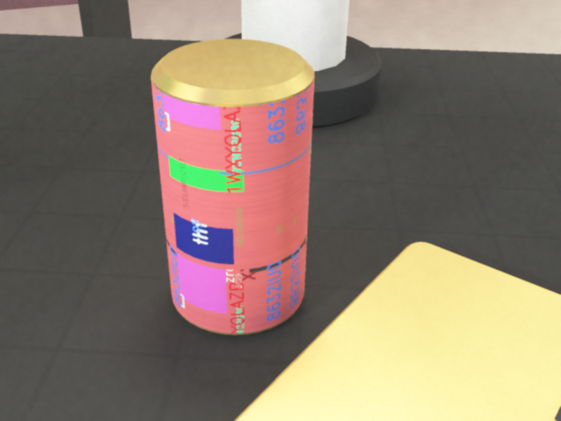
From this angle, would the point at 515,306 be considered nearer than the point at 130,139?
Yes

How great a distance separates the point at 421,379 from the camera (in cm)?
26.9

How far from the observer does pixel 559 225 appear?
0.389 metres

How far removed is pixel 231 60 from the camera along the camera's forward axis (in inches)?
10.47

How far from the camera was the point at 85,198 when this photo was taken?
0.405 meters

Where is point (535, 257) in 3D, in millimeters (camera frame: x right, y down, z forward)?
(141, 26, 362)

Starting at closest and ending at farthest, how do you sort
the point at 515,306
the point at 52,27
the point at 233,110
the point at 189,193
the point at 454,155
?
the point at 233,110 < the point at 189,193 < the point at 515,306 < the point at 454,155 < the point at 52,27

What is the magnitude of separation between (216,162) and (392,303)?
0.114 metres

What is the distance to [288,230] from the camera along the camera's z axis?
11.08 inches

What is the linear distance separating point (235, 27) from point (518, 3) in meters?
1.660

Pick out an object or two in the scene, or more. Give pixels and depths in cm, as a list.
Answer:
- can [235, 180]: 25.7 cm

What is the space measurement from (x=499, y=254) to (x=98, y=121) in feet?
1.003

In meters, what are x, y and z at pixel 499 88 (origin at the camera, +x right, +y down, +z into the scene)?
(0.189, -0.105, 0.565)

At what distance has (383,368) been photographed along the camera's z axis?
10.81 inches

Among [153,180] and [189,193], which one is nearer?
[189,193]

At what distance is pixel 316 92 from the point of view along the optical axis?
473mm

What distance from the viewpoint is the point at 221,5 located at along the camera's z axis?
3586 mm

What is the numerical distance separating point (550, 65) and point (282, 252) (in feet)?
1.454
